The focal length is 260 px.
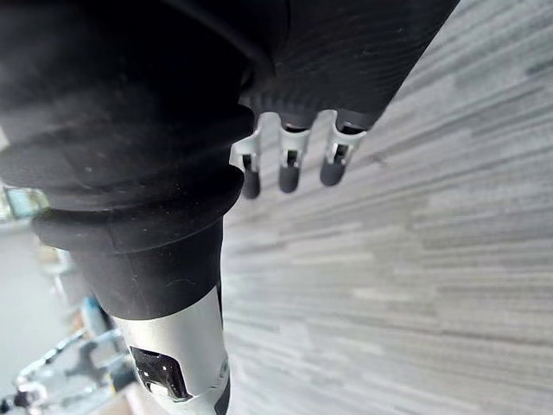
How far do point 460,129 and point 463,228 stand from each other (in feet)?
0.626

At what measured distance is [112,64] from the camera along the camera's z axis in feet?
0.136

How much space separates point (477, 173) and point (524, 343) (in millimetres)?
339

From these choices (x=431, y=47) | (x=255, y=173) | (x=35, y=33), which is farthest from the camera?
(x=431, y=47)

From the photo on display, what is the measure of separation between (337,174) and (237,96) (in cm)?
15.0

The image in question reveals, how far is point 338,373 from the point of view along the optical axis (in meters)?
0.896

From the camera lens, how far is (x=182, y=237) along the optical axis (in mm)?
59

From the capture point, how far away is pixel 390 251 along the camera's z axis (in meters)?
0.637

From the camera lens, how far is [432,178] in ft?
1.741

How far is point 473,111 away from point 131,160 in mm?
587

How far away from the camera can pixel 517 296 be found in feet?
1.573

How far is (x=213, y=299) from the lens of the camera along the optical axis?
77 millimetres

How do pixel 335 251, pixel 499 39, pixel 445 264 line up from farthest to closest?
pixel 335 251
pixel 445 264
pixel 499 39

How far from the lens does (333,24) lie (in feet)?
0.203

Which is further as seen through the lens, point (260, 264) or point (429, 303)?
point (260, 264)

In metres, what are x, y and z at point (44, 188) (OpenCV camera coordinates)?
(-0.043, -0.005, 0.050)

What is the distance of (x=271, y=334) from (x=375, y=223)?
2.436 feet

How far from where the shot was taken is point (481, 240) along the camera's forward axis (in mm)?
499

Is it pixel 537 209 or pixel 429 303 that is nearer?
pixel 537 209

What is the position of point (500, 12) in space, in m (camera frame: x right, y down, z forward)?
(0.362, -0.321, 0.396)

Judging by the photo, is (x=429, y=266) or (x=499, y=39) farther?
(x=429, y=266)

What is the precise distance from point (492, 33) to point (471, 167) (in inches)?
8.49

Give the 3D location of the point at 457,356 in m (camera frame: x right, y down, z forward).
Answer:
(0.425, 0.316, 0.587)
